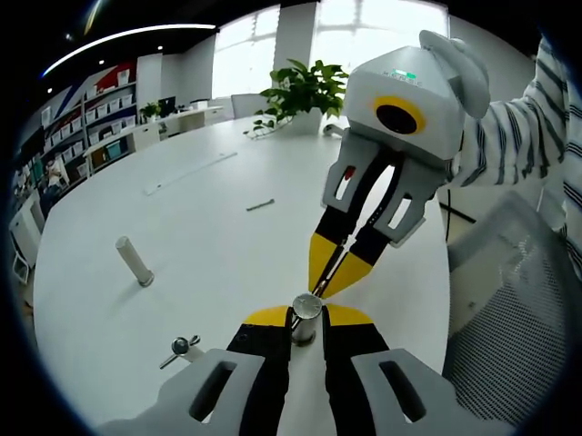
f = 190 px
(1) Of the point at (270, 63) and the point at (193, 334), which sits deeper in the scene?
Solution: The point at (270, 63).
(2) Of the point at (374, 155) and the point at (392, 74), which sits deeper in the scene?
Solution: The point at (374, 155).
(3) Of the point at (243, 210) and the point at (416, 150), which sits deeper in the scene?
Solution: The point at (243, 210).
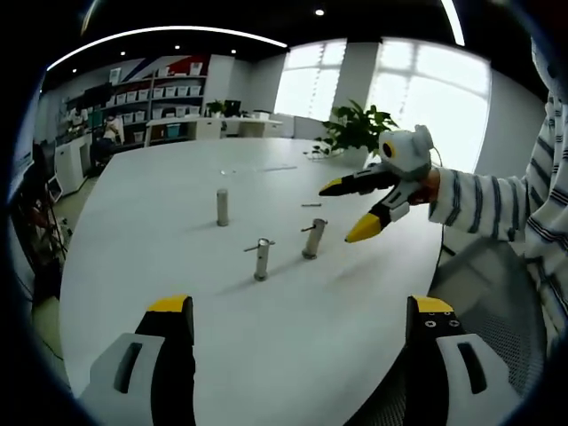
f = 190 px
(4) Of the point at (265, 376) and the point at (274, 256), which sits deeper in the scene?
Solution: The point at (274, 256).
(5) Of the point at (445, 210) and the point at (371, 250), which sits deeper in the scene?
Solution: The point at (371, 250).
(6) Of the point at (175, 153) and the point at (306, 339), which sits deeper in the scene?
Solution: The point at (175, 153).
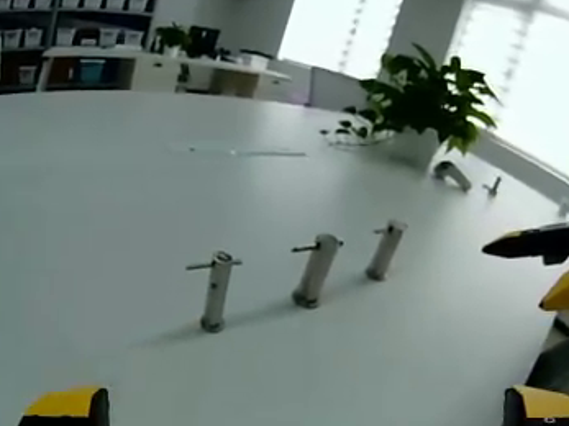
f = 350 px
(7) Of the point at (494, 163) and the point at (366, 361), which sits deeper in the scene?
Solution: The point at (494, 163).
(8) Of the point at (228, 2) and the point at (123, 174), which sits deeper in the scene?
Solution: The point at (228, 2).
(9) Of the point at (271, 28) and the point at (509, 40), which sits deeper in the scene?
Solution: The point at (271, 28).
